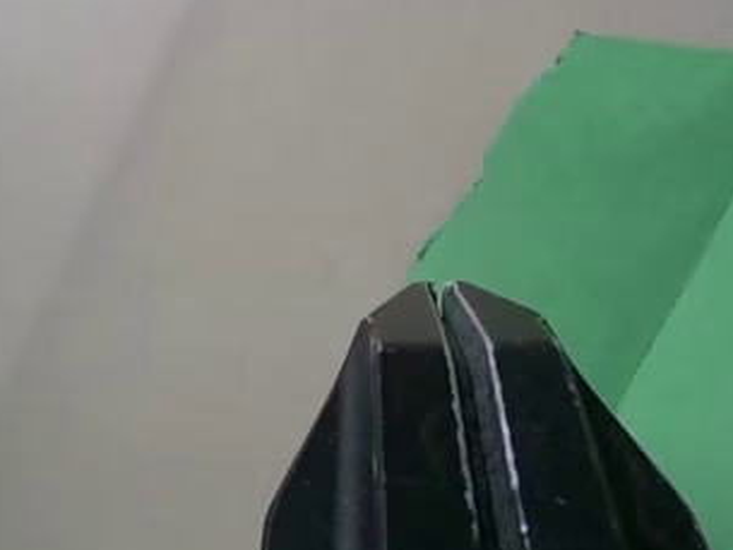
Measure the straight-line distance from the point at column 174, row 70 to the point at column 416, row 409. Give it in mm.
It's about 131 millimeters.
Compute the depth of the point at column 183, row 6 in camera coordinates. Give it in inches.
7.6 inches from the camera.
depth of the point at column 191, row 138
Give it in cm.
I'd estimate 17.2 centimeters.
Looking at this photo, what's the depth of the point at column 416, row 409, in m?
The camera is 0.068 meters from the point at column 416, row 409.
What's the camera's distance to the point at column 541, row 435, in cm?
I'd say 6.6 centimeters.
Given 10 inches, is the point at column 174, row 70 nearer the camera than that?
Yes.
